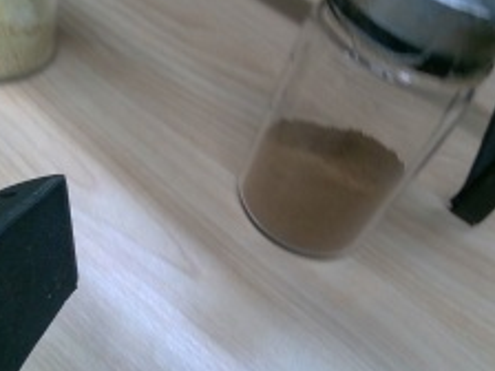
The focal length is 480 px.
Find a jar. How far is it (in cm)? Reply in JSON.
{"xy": [414, 20], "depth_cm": 11.9}
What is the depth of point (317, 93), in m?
0.148
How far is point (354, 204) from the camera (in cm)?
16.5
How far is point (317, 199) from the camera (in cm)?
16.5
